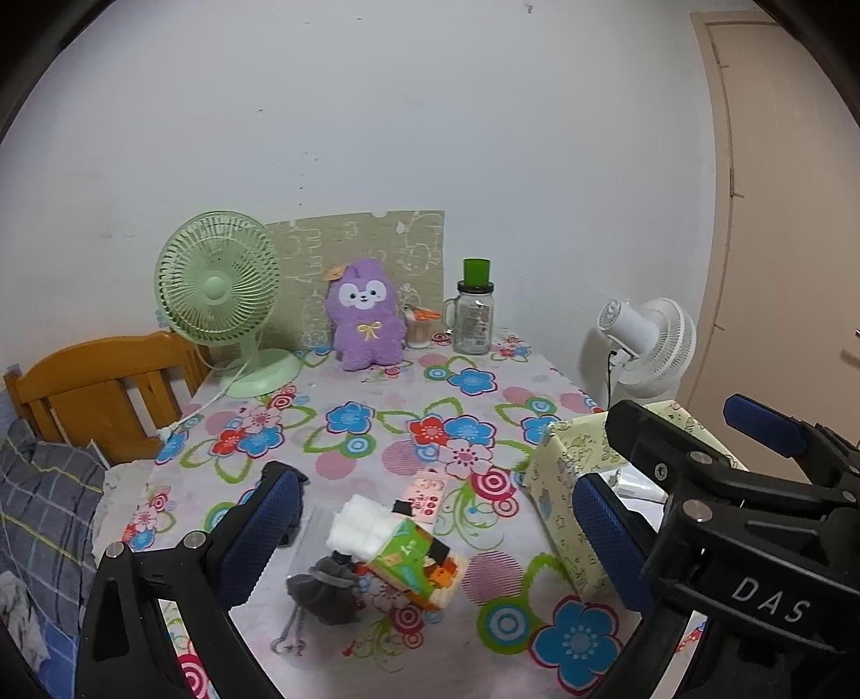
the on-screen vertical direction for getting the purple plush toy to the white tissue pack is down
In the frame, the grey pom-pom relative to the pale yellow fabric box at [559, 511] is on the left.
camera-frame move from the green desk fan at [221, 290] to the purple plush toy at [366, 317]: 0.181 m to the right, 0.015 m down and 0.198 m forward
In this photo, the way the pink card must go, left or right, to reach the pale yellow fabric box at [559, 511] is right.
toward the grey pom-pom, the camera-relative depth direction for the pink card: closer
the on-screen vertical direction for getting the pale yellow fabric box at [559, 511] to the purple plush toy is up
The way the purple plush toy must go, vertically in the frame, to land at the pink card is down.
